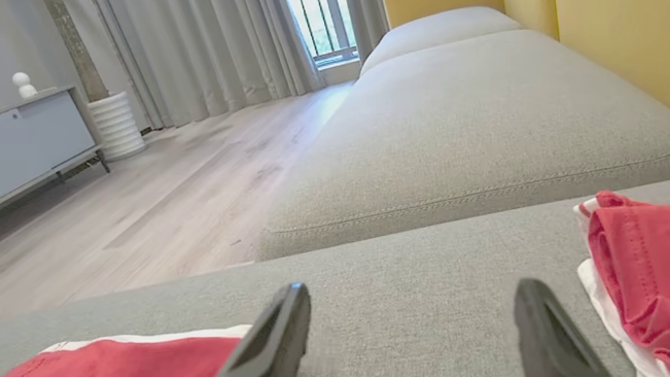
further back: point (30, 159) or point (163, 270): point (30, 159)
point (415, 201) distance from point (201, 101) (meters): 3.74
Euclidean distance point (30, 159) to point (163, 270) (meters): 1.52
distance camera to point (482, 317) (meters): 0.26
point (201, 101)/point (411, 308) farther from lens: point (201, 101)
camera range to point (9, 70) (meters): 3.04
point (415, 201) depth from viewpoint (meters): 0.57
